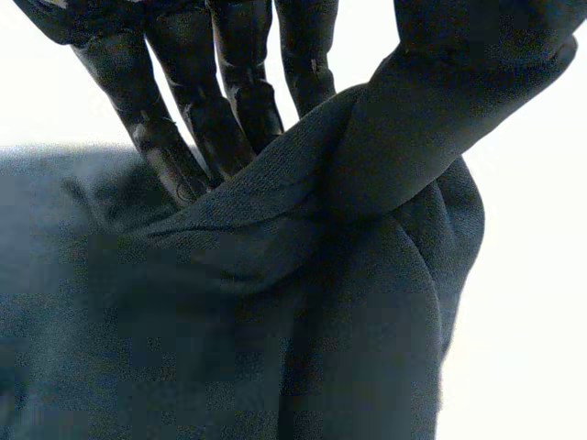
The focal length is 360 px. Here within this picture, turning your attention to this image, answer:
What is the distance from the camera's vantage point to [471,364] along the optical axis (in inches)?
23.61

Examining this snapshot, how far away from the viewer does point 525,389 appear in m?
0.536

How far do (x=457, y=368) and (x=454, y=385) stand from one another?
28 mm

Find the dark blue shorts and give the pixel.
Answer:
[275,322]

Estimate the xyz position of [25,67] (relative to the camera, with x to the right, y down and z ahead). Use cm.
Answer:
(-43.0, -24.9, 57.0)

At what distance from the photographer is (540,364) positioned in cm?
56.8

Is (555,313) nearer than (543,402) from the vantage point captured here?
No

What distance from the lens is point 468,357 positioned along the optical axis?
60.3 cm

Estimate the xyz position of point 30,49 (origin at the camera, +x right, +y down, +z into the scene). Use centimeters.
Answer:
(-42.2, -27.9, 57.2)

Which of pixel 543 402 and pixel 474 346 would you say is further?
pixel 474 346

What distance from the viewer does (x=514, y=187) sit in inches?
23.80

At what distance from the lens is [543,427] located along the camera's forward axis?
0.463 metres

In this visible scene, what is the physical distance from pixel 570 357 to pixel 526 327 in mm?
74

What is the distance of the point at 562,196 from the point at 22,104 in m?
0.901

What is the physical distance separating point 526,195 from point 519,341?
0.820ft

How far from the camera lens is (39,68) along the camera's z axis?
571 millimetres

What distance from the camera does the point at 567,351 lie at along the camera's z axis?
22.41 inches
